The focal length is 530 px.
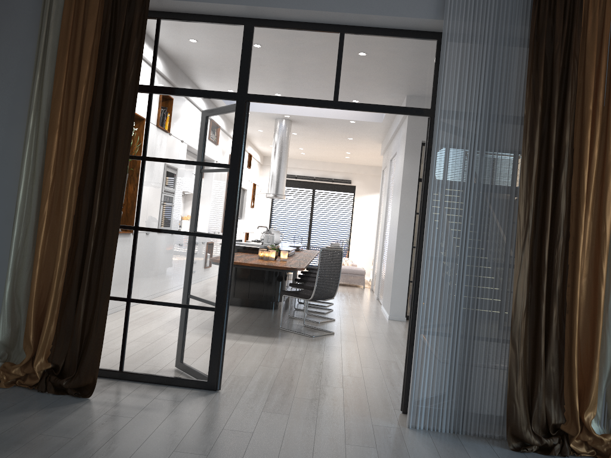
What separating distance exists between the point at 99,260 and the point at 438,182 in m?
2.30

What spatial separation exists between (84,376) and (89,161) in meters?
1.40

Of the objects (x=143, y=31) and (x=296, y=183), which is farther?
(x=296, y=183)

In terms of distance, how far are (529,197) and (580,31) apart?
1.15m

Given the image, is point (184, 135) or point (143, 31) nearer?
point (143, 31)

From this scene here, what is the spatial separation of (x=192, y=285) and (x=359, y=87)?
1.86 meters

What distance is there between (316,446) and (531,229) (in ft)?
6.07

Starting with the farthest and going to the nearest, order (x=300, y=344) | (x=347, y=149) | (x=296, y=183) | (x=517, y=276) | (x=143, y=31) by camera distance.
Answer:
(x=296, y=183)
(x=347, y=149)
(x=300, y=344)
(x=143, y=31)
(x=517, y=276)

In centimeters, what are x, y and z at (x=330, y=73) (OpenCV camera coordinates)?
(18, -102, 381)

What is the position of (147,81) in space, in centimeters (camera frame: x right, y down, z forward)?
(-116, -98, 389)

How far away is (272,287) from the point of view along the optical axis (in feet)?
24.8

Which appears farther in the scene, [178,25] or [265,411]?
[178,25]

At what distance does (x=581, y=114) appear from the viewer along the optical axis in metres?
3.41

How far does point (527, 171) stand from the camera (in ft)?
10.9

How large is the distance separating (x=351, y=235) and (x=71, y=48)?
13090 mm

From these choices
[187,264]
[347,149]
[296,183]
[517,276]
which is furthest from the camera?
[296,183]

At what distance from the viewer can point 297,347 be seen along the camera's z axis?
5394mm

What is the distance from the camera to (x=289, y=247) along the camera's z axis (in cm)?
889

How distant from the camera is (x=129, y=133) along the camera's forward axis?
3490 mm

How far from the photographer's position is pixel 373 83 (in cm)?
378

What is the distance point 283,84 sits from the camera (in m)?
3.82

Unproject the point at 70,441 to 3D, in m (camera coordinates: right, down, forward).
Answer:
(-1.22, 1.17, 2.74)

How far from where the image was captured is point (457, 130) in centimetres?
347
